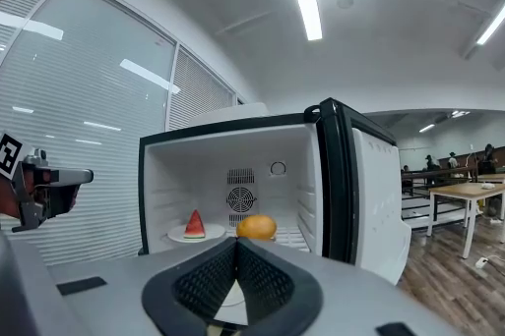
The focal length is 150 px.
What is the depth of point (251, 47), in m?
2.210
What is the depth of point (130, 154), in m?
0.780
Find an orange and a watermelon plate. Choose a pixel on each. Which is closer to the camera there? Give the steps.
Orange: at (257, 228), depth ≈ 29.4 cm
Watermelon plate: at (213, 233), depth ≈ 39.0 cm
Comparison: 29.4 < 39.0
Answer: orange
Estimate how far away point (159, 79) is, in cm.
97.4
